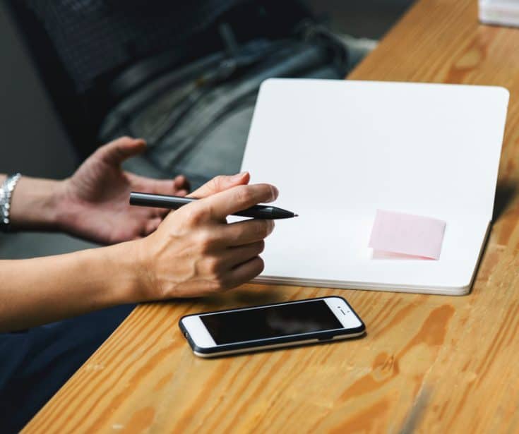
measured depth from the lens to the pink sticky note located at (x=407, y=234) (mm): 1021
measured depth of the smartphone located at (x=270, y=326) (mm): 960
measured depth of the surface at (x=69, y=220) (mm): 1334
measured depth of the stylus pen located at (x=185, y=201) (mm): 1011
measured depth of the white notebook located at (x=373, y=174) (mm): 1068
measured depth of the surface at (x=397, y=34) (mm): 1399
